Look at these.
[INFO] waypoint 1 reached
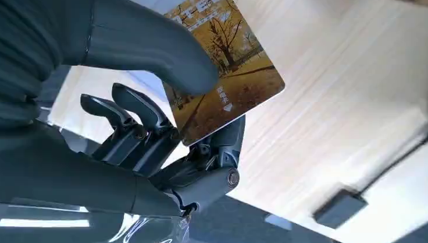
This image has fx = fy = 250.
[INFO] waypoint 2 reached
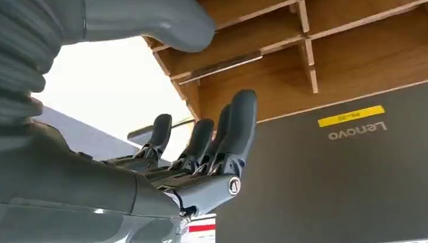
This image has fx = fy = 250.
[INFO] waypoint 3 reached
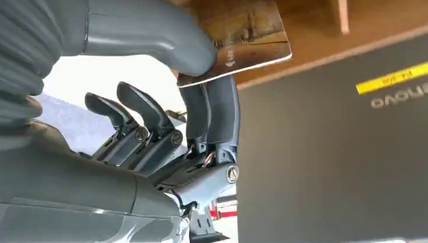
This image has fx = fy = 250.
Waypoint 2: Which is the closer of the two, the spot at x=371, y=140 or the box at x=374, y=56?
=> box at x=374, y=56
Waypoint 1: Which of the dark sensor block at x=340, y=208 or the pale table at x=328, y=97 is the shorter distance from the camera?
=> pale table
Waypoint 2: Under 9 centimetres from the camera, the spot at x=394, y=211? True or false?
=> False
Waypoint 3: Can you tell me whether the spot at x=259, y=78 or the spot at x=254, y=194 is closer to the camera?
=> spot at x=259, y=78
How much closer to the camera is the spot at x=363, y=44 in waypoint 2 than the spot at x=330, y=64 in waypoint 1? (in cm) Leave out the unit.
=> 5.5
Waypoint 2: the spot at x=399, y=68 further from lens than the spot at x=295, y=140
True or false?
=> False
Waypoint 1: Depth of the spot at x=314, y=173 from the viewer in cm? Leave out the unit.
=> 35.3
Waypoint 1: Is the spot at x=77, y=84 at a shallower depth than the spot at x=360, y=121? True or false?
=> True
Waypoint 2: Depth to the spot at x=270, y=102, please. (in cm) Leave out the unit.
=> 21.2
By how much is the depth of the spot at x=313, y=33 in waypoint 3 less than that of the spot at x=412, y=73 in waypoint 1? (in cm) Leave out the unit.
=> 12.0
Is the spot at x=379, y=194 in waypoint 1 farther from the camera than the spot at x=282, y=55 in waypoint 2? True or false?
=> True
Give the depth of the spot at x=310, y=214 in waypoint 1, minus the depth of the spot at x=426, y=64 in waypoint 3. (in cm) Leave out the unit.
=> 16.5
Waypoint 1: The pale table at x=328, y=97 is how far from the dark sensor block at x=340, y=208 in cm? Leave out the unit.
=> 19.8
